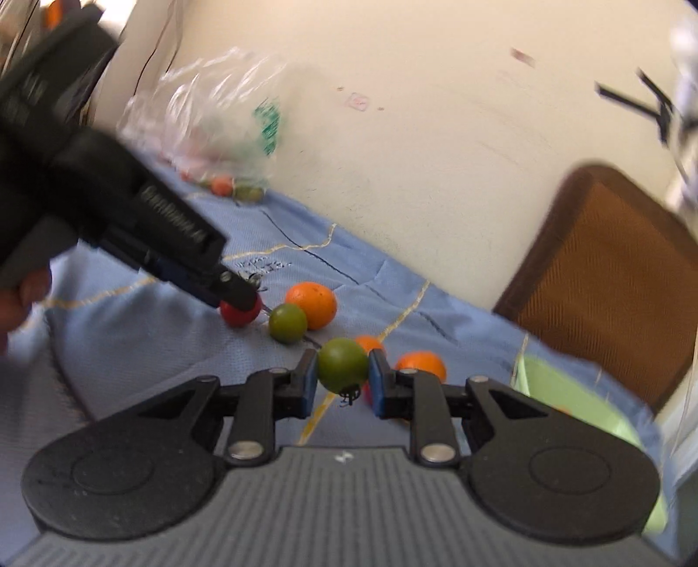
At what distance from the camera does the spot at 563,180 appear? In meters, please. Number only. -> 0.327
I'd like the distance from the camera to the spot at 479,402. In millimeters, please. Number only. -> 74
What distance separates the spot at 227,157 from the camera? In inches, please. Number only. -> 17.7
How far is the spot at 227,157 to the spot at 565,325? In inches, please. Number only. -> 21.4
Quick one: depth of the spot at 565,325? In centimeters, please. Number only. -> 36.2
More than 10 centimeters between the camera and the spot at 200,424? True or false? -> false
